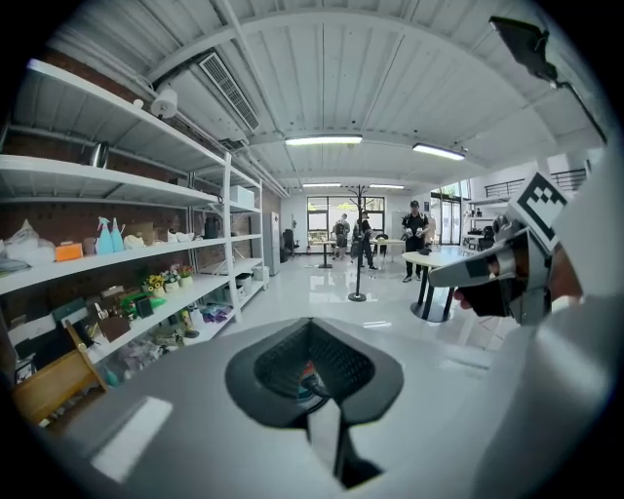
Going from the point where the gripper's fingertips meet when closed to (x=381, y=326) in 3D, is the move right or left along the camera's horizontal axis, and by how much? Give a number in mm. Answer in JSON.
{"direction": "right", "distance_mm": 777}

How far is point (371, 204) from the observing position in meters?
5.59

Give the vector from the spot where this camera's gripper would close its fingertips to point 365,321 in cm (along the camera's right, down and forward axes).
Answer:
(62.1, 73.2, 145.3)

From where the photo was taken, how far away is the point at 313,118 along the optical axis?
1.79 metres

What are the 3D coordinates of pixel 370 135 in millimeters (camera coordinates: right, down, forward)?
(1019, -1979, 2013)

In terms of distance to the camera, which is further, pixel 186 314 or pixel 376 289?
pixel 376 289

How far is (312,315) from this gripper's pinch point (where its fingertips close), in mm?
1787

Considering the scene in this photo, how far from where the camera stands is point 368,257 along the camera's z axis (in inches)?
141.37

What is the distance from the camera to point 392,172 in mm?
3844

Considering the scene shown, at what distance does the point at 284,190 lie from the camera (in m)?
4.83

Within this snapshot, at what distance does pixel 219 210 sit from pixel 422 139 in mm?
3531

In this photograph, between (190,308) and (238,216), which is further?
(238,216)

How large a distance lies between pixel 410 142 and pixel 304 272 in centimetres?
352.4

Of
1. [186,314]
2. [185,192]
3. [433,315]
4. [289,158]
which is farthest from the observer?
[289,158]

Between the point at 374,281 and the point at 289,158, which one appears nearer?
the point at 374,281

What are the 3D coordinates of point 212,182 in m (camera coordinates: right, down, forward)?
(-1.418, -1.017, 1.792)

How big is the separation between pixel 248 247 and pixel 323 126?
2.78 m

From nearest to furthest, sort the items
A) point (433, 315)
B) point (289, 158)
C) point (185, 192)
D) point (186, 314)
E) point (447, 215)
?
point (185, 192) → point (186, 314) → point (433, 315) → point (289, 158) → point (447, 215)

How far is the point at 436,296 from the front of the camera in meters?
1.91

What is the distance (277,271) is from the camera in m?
3.54

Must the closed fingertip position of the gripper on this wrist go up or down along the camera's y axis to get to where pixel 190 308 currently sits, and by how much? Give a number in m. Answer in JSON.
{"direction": "down", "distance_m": 0.458}

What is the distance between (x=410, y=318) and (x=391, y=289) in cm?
90.5

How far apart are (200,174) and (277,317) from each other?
2.02 meters

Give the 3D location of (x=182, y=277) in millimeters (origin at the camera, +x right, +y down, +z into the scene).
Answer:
(-1145, 218, 1082)

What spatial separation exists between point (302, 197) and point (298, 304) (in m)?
4.50

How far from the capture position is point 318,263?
4614mm

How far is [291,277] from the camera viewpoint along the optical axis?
325.9 centimetres
